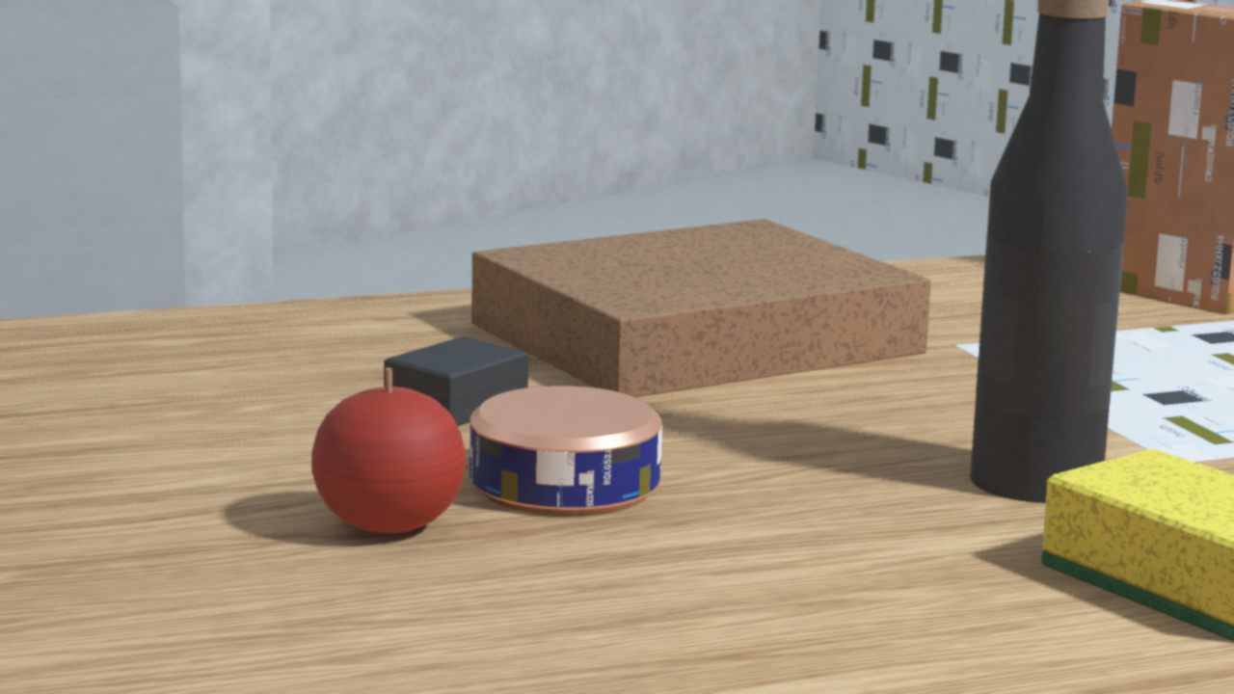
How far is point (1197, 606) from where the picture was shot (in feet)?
3.14

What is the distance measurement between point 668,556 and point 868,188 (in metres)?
4.41

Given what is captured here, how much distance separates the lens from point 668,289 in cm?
127.6

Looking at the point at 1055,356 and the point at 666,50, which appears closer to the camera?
the point at 1055,356

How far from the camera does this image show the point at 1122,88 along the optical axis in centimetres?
143.6

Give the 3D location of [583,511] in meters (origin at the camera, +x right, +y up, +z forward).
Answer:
(-0.014, -0.071, 1.061)

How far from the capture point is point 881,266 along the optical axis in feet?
4.38

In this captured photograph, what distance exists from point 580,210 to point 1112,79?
1121 millimetres

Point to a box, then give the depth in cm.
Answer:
(698,306), 124.6 cm

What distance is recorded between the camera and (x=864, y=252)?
4806 mm

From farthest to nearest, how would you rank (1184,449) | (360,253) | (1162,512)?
(360,253) → (1184,449) → (1162,512)

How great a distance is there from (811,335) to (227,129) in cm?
263.7

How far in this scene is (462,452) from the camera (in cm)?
102.9

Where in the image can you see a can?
(565, 450)

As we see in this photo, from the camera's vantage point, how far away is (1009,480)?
109.7 centimetres

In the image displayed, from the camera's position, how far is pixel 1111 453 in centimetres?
116.6

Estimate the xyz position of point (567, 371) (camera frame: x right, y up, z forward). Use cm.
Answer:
(-2.6, -1.3, 126.8)

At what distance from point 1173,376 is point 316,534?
0.50 meters

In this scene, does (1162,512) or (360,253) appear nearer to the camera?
(1162,512)
